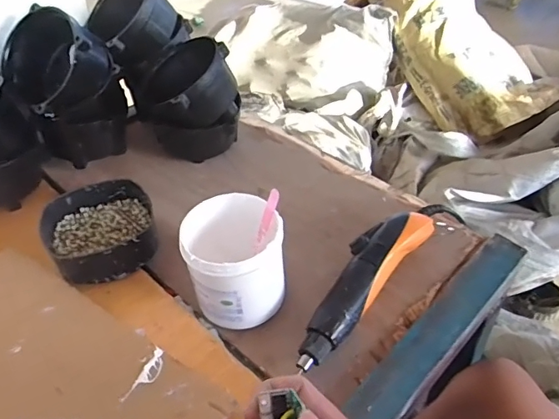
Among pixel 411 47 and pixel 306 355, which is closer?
pixel 306 355

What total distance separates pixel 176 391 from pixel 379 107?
1396mm

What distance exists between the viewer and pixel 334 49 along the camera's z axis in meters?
1.658

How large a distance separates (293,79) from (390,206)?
1.225 meters

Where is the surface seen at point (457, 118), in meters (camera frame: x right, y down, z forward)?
(0.602, -0.309, 1.628)

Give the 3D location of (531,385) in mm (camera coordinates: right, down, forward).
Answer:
(294, 205, 562)

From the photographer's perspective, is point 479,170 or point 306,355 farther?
point 479,170

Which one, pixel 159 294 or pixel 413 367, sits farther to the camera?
pixel 159 294

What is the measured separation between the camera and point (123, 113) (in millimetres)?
708

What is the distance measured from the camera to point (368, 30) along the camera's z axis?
5.298ft

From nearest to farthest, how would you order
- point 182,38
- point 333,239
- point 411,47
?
point 333,239 < point 182,38 < point 411,47

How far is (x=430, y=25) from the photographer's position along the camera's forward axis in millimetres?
1697

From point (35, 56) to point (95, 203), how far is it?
0.748 feet

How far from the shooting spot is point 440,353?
46.4cm

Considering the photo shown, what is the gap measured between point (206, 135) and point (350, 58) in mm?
1121

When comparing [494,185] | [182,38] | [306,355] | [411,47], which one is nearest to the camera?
[306,355]

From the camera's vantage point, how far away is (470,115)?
159.7cm

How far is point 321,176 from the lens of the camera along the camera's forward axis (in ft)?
2.191

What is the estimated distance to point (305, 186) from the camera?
0.646 m

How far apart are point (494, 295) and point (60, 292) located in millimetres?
468

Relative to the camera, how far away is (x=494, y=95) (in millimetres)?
1589

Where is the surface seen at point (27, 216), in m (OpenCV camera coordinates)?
(-0.320, 0.009, 0.612)

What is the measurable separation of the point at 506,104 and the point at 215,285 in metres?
1.473
